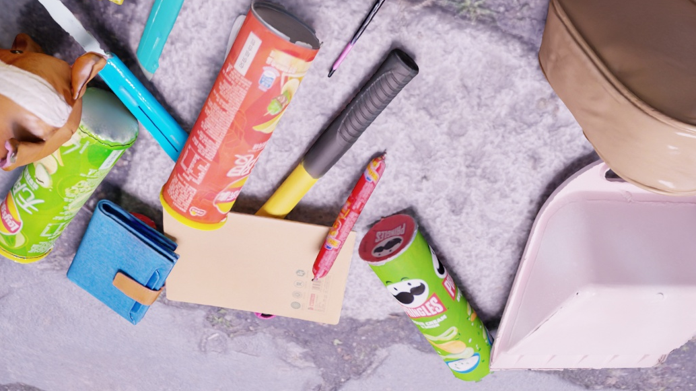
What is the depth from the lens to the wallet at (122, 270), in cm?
69.0
